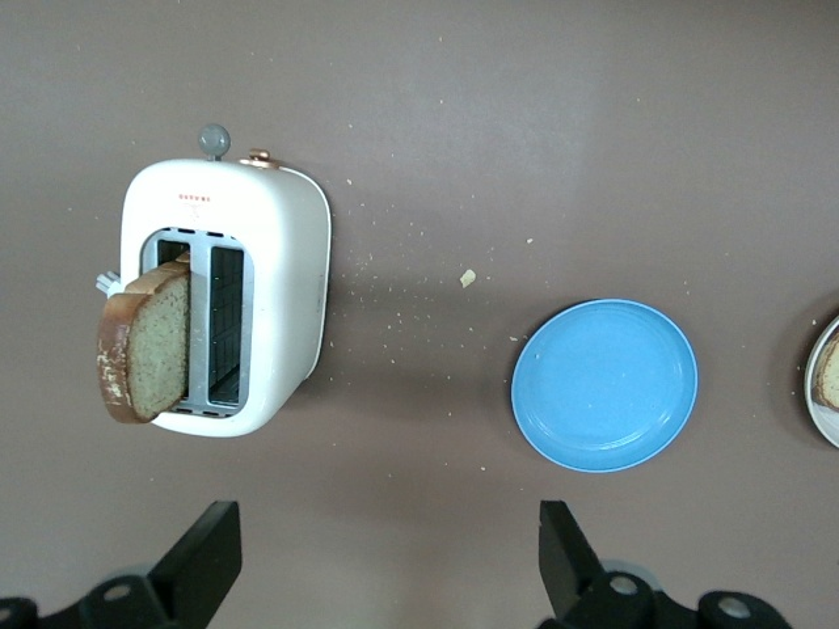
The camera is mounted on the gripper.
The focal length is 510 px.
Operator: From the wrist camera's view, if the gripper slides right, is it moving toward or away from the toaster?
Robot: away from
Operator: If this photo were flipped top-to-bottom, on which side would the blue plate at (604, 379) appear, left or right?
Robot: right
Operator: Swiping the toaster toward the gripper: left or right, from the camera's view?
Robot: right
